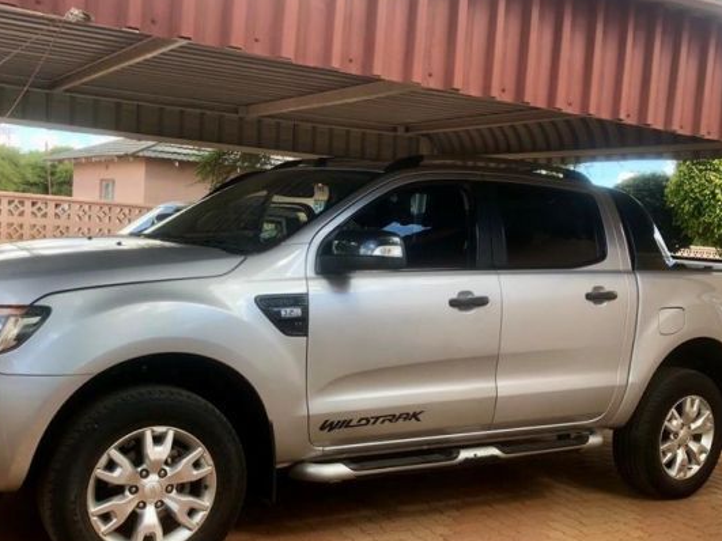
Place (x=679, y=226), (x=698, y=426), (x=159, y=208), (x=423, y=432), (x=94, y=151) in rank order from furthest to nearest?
(x=94, y=151) > (x=679, y=226) > (x=159, y=208) > (x=698, y=426) > (x=423, y=432)

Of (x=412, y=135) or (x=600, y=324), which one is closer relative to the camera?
(x=600, y=324)

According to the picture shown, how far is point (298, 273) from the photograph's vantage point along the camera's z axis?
13.8ft

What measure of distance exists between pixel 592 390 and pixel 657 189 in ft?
57.0

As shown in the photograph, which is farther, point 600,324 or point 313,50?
point 600,324

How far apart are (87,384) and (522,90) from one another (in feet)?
8.29

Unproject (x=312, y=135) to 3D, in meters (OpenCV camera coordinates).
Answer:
(-0.50, -1.39, 9.33)

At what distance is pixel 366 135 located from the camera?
938 cm

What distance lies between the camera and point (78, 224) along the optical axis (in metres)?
17.1

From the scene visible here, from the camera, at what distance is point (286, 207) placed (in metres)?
4.69

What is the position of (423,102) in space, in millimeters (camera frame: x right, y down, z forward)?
(495, -1327, 7191)

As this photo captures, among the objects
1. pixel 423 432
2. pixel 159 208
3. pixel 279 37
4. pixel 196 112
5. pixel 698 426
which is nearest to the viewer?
pixel 279 37

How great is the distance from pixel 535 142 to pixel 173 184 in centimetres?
1981

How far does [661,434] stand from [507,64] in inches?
99.0

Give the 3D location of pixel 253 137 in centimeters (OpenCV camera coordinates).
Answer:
(-107, -132, 904)

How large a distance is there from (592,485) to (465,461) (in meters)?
1.71

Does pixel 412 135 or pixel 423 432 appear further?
pixel 412 135

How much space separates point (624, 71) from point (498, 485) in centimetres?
270

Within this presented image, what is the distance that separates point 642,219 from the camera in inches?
223

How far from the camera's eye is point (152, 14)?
3.52m

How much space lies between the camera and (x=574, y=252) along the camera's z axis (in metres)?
5.26

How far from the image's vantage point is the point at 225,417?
4.03m

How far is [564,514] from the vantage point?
535cm
